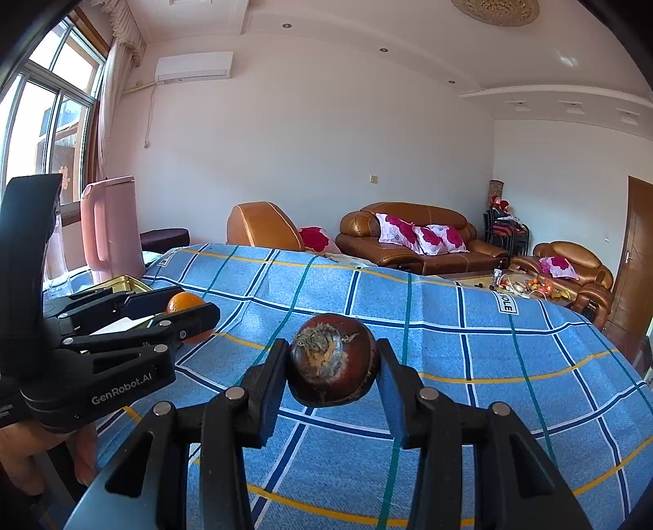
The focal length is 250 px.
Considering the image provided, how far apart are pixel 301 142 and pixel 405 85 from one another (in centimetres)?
167.7

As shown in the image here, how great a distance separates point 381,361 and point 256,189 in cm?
252.9

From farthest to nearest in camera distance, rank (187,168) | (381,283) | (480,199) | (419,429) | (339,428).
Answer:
(480,199), (187,168), (381,283), (339,428), (419,429)

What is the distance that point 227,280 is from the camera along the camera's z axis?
38.9 cm

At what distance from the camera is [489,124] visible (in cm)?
308.9

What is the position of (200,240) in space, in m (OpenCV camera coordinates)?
(-1.309, -0.406, 2.279)

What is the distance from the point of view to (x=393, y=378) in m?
0.086

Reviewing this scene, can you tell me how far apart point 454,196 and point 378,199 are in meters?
1.365

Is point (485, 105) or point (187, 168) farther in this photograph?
point (485, 105)

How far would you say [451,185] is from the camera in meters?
3.172

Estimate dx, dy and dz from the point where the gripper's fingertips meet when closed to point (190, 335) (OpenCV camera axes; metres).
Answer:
(-0.086, -0.003, 0.004)

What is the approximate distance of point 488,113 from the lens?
9.696 feet

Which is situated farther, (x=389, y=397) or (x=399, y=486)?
(x=399, y=486)

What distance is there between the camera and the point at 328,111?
2.260 meters

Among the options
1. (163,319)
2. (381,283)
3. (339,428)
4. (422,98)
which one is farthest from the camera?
(422,98)

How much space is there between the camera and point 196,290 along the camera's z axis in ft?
1.254

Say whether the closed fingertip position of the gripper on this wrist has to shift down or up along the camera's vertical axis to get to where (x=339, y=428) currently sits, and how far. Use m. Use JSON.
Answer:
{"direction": "down", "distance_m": 0.084}

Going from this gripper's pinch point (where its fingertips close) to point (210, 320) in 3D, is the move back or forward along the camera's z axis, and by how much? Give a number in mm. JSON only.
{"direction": "forward", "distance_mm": 24}

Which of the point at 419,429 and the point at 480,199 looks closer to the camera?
the point at 419,429

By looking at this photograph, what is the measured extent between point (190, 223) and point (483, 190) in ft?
14.139

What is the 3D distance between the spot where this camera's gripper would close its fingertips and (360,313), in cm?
19.7

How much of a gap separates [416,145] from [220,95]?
241.0cm

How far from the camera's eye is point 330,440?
0.549ft

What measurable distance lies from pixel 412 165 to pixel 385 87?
3.589ft

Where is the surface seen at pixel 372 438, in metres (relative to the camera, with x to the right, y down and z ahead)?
(0.034, 0.126, 0.169)

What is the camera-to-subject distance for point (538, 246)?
102.73 inches

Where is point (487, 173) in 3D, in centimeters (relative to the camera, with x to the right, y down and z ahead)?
(271.2, -184.2, 340.3)
